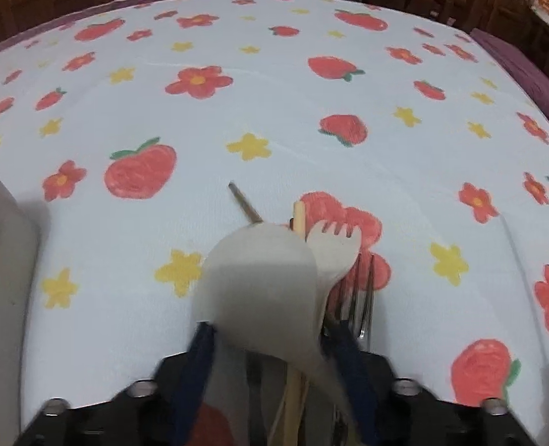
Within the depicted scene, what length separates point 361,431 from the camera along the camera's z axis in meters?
0.067

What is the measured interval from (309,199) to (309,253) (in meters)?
0.063

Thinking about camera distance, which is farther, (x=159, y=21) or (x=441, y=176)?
(x=159, y=21)

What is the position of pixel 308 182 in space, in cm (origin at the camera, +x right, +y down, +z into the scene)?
(2.0, -2.4, 18.4)

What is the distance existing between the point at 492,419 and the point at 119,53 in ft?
1.340

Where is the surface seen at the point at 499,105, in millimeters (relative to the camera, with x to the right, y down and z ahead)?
(267, -148, 281)

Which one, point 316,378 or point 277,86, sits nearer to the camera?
point 316,378

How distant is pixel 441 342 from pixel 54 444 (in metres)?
0.166

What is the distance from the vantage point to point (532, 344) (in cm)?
13.2

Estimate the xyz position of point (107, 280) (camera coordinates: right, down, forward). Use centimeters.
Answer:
(-8.7, 2.8, 14.3)

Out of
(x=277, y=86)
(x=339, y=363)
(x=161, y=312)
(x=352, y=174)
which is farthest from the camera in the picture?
(x=277, y=86)

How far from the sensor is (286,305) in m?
0.111

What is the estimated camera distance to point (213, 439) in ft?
0.349

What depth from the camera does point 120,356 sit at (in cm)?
12.3

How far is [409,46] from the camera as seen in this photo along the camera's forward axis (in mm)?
332

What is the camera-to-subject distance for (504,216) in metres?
0.185

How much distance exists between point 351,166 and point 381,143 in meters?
0.038

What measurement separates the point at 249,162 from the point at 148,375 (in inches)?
5.28

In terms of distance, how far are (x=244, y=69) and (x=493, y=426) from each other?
0.290m

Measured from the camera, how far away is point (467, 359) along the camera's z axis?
12.9 cm

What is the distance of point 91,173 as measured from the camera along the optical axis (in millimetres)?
182

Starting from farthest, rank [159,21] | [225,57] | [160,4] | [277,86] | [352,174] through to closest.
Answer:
[160,4]
[159,21]
[225,57]
[277,86]
[352,174]

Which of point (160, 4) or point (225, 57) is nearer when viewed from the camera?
point (225, 57)
